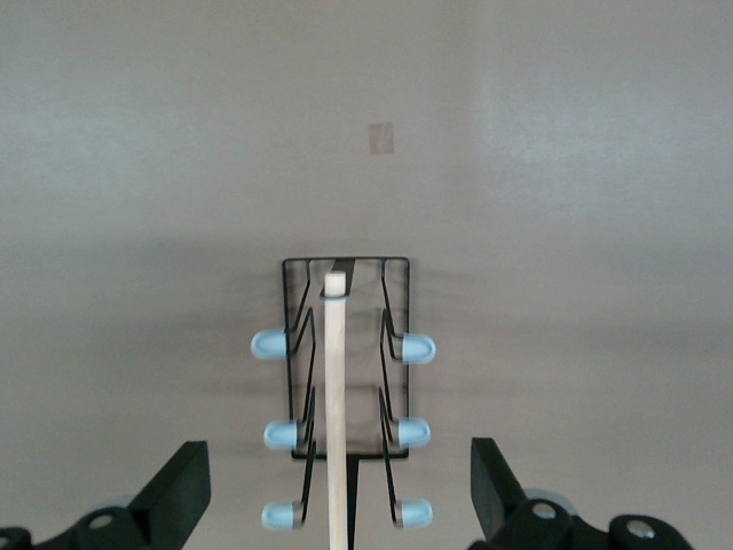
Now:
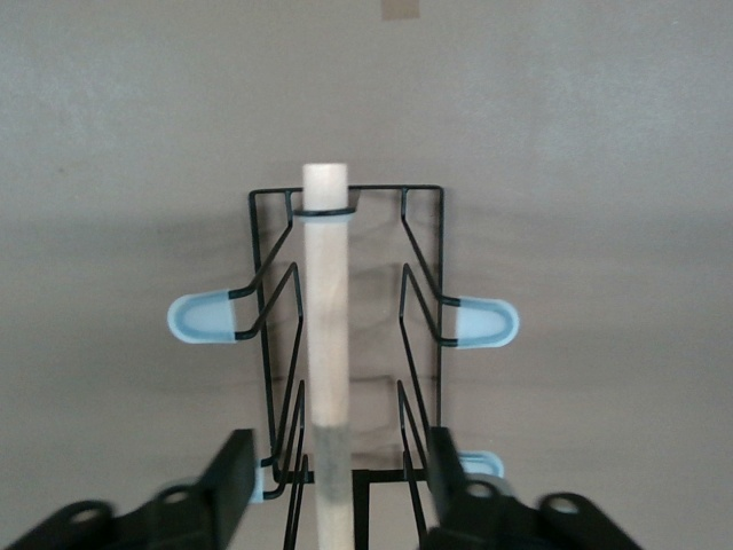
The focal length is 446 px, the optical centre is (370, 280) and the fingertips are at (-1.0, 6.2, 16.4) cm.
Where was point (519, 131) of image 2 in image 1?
[459, 223]
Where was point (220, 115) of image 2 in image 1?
[264, 211]
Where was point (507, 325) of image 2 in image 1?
[429, 350]
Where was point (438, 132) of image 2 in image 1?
[406, 223]
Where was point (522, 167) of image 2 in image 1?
[461, 246]
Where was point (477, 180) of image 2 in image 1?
[432, 254]
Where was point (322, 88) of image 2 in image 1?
[331, 195]
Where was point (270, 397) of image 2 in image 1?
[291, 398]
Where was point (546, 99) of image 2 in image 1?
[476, 203]
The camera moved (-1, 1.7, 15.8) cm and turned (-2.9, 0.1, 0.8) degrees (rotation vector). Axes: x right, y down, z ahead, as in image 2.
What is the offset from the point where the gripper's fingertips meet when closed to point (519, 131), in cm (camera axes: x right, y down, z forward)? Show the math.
Match in image 1: (459, 223)
Lens distortion: small
Corrected for the turn = (459, 223) rotated by (2.9, -0.1, -0.8) degrees = (458, 199)
Shift in y = 199 - 131 = 68 px
Pixels from centre = 199 - 280 = -81 px
Depth = (focal length * move down - pixels from centre * move ahead) / shift = (446 * 1.7 - (-81) * 15.8) / 68 = (758.2 - (-1279.8)) / 68 = 2038 / 68 = 30.0 cm
Right of the camera = (x - centre x) * depth / focal length = (519 - 370) * 30.0 / 446 = 10.0 cm
Down from the camera = (y - centre y) * depth / focal length = (131 - 280) * 30.0 / 446 = -10.0 cm
Offset = (right, down, depth) - fingertips = (10.0, -10.0, 30.0) - (-1.0, 6.2, 16.4) = (11.0, -16.2, 13.6) cm
Between the fingers? no
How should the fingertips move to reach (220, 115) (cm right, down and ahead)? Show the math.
Match in image 1: (264, 211)
Lens distortion: small
Corrected for the turn = (264, 211) rotated by (2.9, -0.1, -0.8) degrees = (261, 189)
Shift in y = 189 - 115 = 74 px
Pixels from centre = 189 - 280 = -91 px
Depth = (focal length * move down - pixels from centre * move ahead) / shift = (446 * 1.7 - (-91) * 15.8) / 74 = (758.2 - (-1437.8)) / 74 = 2196 / 74 = 29.7 cm
Right of the camera: about -10.1 cm
Down from the camera: about -11.1 cm
Offset = (right, down, depth) - fingertips = (-10.1, -11.1, 29.7) - (-1.0, 6.2, 16.4) = (-9.1, -17.3, 13.3) cm
Between the fingers? no
